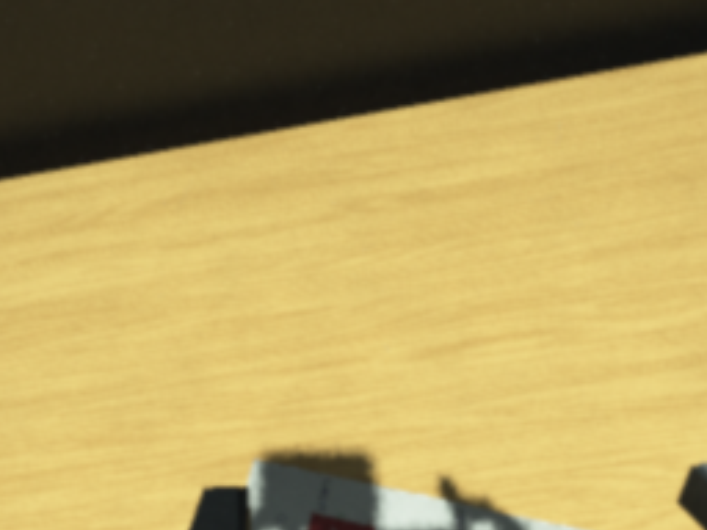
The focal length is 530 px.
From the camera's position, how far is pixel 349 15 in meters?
0.546

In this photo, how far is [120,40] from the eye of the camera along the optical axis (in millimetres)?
509

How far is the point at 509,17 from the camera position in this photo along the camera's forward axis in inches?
23.14

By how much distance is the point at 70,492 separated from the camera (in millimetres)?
342

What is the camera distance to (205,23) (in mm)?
518

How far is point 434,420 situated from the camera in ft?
1.246
